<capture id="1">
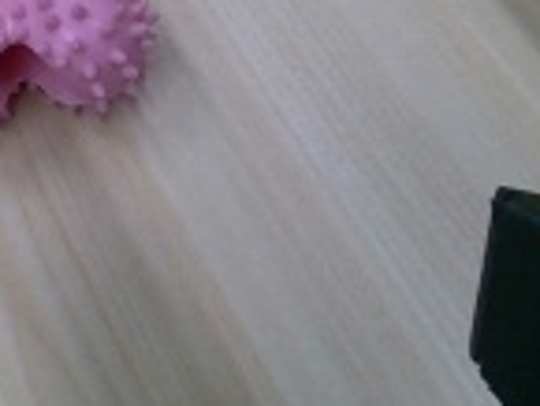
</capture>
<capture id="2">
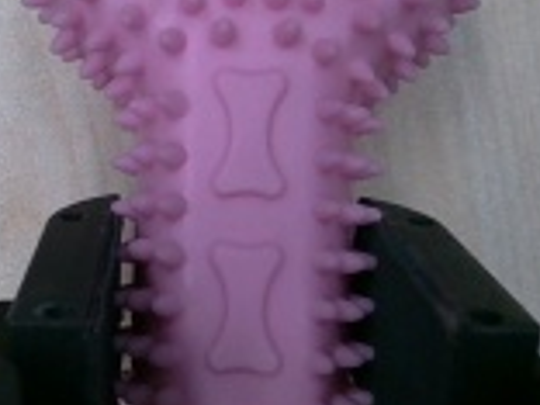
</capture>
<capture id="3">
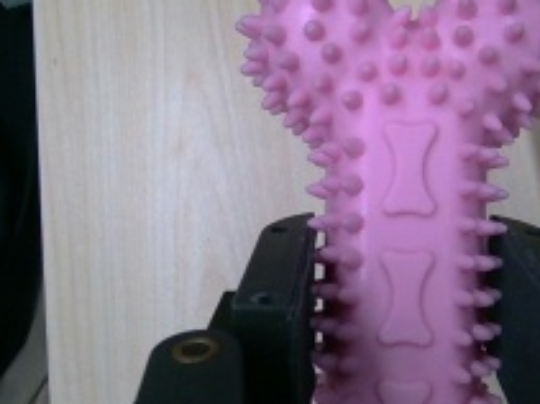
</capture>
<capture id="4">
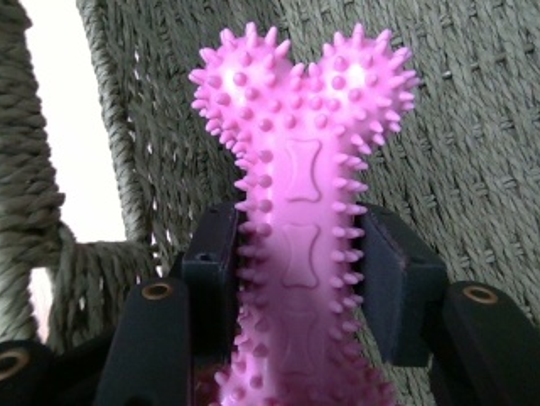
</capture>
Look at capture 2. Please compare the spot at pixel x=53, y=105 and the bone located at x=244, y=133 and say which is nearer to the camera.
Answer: bone located at x=244, y=133
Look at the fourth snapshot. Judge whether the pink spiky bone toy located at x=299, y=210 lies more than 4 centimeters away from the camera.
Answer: yep
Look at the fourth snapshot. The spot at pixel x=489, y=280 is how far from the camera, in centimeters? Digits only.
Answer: 15.2
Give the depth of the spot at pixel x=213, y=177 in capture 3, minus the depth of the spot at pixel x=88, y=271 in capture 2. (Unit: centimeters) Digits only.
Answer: 15.3
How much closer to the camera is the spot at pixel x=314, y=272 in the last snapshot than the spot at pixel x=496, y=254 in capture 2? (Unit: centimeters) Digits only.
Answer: 4.6
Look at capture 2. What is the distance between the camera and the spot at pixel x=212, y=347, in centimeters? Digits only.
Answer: 7.6
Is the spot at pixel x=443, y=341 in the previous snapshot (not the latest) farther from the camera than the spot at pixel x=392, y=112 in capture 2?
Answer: nope
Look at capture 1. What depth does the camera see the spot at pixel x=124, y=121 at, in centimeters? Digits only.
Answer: 17.6
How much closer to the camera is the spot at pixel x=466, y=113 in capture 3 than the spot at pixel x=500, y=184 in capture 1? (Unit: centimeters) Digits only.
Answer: 11.0
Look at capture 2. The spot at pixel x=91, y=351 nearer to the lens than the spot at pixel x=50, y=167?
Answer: yep
